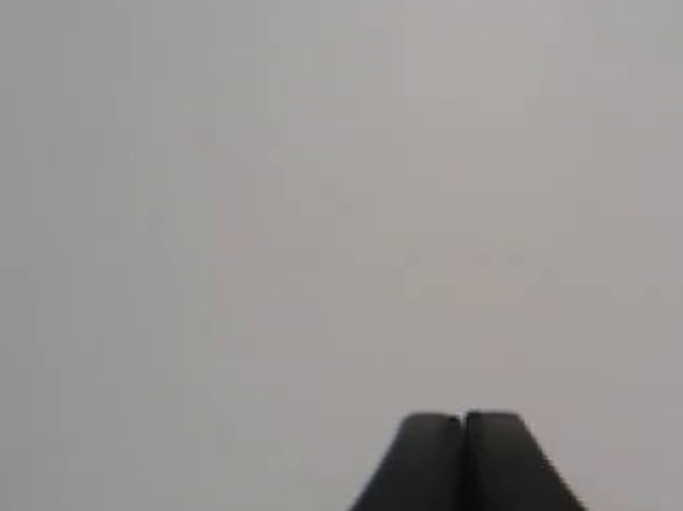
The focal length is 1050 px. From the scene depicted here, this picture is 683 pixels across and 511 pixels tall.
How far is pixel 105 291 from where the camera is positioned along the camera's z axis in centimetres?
35.3

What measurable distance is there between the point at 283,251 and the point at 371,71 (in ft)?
0.236

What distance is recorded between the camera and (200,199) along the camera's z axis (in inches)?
14.20

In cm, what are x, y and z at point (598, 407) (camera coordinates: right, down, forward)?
(8.2, 4.9, 33.1)

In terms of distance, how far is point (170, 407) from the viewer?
34.0 cm

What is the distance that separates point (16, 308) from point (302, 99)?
0.116 metres

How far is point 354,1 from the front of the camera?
379mm

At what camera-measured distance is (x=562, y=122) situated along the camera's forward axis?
36.0 centimetres

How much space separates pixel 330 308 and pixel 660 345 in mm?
108

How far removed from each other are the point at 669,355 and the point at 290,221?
5.23 inches

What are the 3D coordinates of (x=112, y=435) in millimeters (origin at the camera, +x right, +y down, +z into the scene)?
(-71, 56, 339)

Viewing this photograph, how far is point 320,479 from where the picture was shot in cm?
33.0

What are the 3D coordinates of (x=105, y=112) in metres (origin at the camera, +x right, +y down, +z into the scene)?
(-0.080, -0.049, 0.373)

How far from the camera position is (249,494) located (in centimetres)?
33.0

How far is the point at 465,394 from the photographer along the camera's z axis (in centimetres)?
33.5

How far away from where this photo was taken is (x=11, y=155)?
370 mm
